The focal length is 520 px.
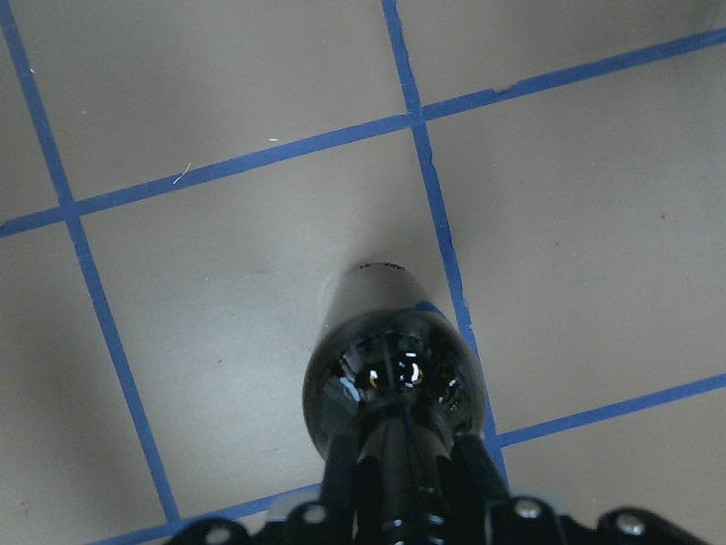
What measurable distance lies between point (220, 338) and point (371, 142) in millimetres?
171

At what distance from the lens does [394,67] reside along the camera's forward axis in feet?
1.135

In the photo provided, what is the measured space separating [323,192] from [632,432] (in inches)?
11.27

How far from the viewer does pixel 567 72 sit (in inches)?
13.78

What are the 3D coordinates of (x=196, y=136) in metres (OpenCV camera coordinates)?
(-0.115, -0.088, 0.348)

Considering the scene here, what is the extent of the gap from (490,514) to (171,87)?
32.8 cm

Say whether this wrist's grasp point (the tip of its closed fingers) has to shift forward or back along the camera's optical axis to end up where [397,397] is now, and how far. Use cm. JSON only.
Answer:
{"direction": "forward", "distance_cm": 2.1}

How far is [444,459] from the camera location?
0.142 meters

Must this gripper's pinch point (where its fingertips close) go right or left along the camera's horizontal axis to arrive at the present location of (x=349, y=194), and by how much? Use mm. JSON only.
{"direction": "left", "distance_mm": 24}

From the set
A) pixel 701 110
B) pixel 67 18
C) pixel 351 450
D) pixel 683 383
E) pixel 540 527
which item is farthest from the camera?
pixel 683 383

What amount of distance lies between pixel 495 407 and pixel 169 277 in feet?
0.815

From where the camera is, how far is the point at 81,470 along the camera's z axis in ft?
1.240

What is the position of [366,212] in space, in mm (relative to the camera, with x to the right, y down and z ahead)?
(-2, -38, 359)

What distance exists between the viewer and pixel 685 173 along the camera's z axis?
36.2cm

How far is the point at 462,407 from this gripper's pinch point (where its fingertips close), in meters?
0.044

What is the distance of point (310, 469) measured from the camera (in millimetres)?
383

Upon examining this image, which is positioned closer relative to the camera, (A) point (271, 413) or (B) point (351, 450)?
(B) point (351, 450)

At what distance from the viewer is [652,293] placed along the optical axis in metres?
0.373

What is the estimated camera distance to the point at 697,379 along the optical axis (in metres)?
0.384

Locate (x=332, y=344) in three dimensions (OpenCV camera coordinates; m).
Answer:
(-0.014, 0.029, 0.204)

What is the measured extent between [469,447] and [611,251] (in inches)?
10.78

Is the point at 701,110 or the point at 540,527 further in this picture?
the point at 701,110

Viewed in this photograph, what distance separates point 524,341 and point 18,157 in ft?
1.205

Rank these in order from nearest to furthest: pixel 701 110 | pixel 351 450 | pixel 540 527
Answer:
pixel 540 527
pixel 351 450
pixel 701 110

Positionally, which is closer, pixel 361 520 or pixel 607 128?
pixel 361 520

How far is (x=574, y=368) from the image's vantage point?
0.379 metres

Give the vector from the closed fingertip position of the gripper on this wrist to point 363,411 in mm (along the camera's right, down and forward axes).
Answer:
(-13, -11, 22)
